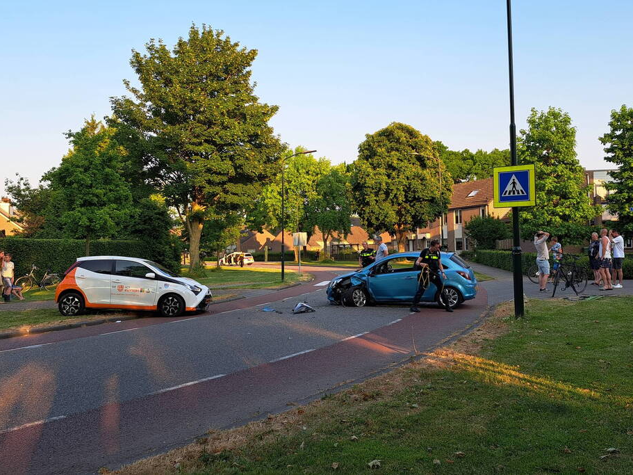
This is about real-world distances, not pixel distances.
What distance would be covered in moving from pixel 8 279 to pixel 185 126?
16765 mm

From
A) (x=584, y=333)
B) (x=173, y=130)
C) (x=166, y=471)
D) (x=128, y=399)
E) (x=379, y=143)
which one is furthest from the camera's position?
(x=379, y=143)

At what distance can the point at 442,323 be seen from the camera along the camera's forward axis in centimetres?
1250

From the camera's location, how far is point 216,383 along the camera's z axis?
295 inches

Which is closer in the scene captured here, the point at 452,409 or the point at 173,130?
the point at 452,409

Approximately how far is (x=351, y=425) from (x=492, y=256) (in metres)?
38.6

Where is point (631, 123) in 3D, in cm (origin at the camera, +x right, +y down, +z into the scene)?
(1946, -703, 3432)

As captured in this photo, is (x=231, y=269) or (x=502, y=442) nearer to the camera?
(x=502, y=442)

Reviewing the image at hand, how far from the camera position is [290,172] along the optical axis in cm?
7161

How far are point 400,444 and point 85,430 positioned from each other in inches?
125

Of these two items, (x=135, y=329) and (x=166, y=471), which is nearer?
(x=166, y=471)

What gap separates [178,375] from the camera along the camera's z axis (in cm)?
806

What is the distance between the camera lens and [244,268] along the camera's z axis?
58.7 meters

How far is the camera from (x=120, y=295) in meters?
16.0

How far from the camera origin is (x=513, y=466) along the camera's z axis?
3.98 m

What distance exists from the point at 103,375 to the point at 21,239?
22.1 meters

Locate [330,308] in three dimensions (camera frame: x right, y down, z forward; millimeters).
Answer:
(402, 2037, 16214)

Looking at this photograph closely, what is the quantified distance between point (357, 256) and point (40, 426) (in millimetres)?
69502

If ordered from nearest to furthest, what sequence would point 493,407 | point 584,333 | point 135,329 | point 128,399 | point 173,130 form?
point 493,407 → point 128,399 → point 584,333 → point 135,329 → point 173,130

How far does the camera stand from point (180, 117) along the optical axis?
35.2 m

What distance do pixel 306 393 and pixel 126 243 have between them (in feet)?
100.0

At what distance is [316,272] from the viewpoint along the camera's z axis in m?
45.5

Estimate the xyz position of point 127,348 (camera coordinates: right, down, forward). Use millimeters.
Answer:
(-3472, 2031, 10469)
